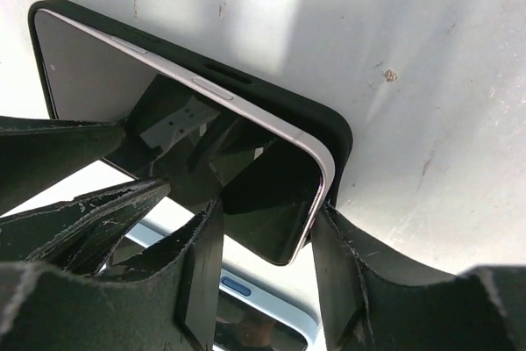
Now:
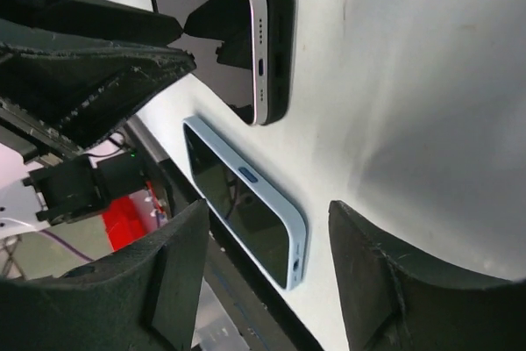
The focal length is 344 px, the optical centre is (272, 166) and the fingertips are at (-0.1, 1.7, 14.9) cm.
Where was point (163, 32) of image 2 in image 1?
[104, 144]
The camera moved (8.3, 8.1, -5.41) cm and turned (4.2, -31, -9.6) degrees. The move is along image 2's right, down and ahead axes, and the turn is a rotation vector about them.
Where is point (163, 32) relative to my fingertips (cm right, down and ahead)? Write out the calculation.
Same point in image 1: (104, 144)
Lens distortion: small
With the camera's turn undone = (104, 144) rotated by (-4.2, 31, 9.6) degrees = (305, 161)
Shift in x = 305 - 163 = 142 px
Pixels from centre = 305 - 272 = 33 px
Depth = (focal length × move right - pixels from centre × move ahead) / shift = (344 × 8.3 - 33 × (-5.41)) / 142 = (2855.2 - (-178.53)) / 142 = 3033.73 / 142 = 21.4 cm
Right of the camera = (x - centre x) × depth / focal length = (163 - 272) × 21.4 / 344 = -6.8 cm
Down from the camera = (y - centre y) × depth / focal length = (32 - 166) × 21.4 / 344 = -8.3 cm
From the fingertips = (right, down, depth) - fingertips = (-6.8, -8.3, 21.4) - (-0.1, 1.7, 14.9) = (-6.7, -10.0, 6.5) cm
Would closing now pinch that exact spot? no
